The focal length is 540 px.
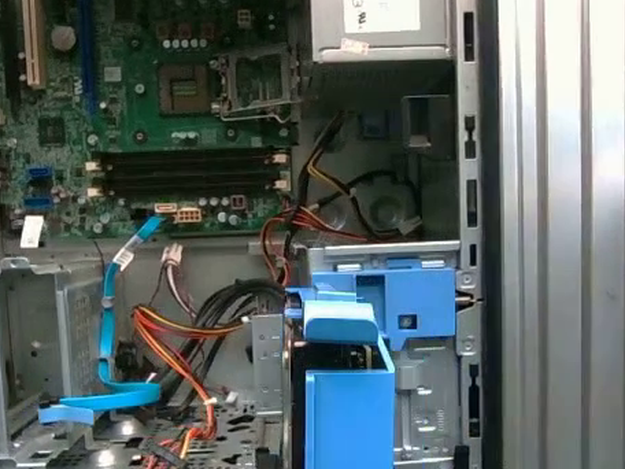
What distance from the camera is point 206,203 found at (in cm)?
43.7

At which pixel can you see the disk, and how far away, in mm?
[346, 423], 118 mm

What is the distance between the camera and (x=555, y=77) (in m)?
0.486

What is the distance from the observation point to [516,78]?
19.05 inches

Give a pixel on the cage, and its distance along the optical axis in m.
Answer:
(428, 388), 0.315 m

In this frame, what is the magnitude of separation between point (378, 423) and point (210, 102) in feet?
1.223

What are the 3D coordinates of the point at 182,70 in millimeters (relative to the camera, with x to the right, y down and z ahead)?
(-105, -132, 443)

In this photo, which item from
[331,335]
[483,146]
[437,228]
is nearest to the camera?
[331,335]

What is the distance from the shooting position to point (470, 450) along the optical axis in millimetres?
312

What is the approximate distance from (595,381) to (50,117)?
20.70 inches

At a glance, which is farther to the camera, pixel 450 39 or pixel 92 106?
pixel 92 106

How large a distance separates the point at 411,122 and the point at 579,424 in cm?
34.7

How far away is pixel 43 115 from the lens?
437mm

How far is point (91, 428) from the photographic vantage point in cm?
35.4

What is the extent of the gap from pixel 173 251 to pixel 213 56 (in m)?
0.161

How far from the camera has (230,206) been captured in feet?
1.467

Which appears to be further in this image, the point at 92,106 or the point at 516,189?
the point at 516,189

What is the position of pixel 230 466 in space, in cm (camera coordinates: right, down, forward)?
(-5.1, 14.4, 32.5)

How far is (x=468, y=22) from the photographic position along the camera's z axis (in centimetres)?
31.0
